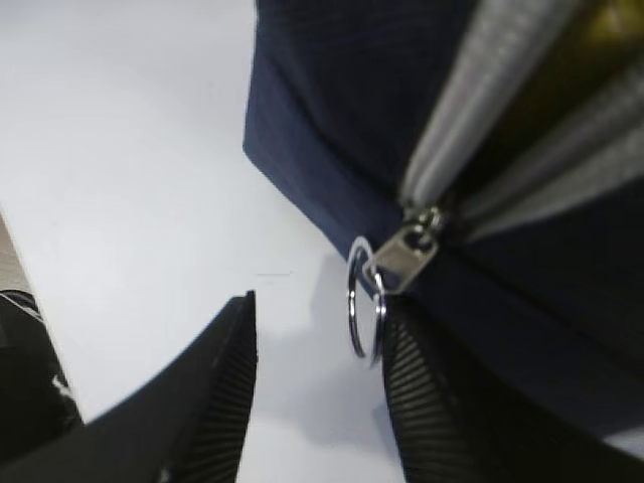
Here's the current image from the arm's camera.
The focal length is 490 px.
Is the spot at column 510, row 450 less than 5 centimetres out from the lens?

no

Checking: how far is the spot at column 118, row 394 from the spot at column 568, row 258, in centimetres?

I get 15.3 centimetres.

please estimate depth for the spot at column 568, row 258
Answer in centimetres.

Around 6.8 centimetres.

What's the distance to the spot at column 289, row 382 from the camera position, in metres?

0.175 metres from the camera.

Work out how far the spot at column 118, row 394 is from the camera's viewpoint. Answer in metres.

Maybe 0.168 metres.

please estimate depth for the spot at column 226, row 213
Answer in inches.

7.6 inches, roughly.

